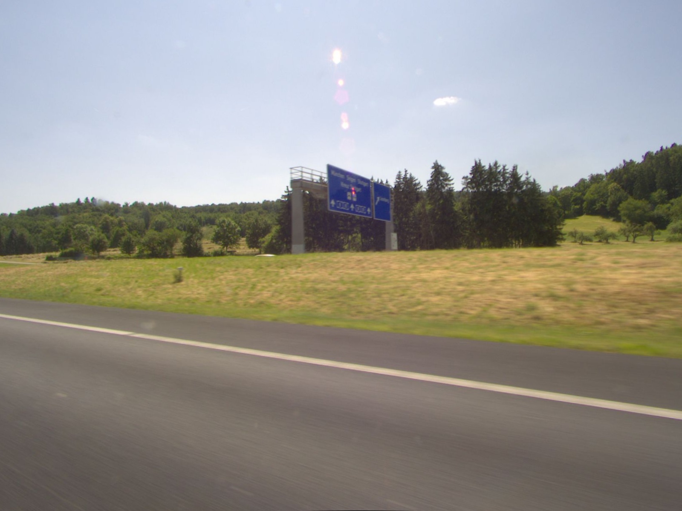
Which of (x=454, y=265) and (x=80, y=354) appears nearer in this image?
(x=80, y=354)

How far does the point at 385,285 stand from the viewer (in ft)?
52.6

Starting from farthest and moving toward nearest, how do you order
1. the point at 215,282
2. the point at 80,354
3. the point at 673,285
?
the point at 215,282
the point at 673,285
the point at 80,354

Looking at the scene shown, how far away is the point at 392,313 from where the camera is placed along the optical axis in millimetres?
13430

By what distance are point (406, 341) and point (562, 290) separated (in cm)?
661

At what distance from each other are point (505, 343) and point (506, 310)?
12.3ft

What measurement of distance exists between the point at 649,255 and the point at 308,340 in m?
14.3

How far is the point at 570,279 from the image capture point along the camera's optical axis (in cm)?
1285

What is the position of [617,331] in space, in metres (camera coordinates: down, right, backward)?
(1.73, 6.52, -9.56)

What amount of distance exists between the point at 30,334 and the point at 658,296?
15187mm

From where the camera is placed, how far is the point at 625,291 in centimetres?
1135

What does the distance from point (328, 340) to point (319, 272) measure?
1206 cm

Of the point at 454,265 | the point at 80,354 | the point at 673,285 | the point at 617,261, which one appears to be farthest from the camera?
the point at 454,265

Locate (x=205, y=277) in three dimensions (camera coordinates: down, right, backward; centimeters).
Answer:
(111, -719, -2260)

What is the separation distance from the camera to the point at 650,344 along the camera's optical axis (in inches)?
316

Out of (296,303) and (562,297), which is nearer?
(562,297)

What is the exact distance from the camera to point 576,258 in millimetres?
16041

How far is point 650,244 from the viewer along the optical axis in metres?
18.5

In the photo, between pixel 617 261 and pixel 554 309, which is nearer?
pixel 554 309

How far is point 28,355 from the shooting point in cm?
715

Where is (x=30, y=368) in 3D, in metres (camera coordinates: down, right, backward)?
(1.60, -4.58, -6.34)

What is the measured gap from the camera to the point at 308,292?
1677 centimetres

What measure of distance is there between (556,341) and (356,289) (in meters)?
8.89
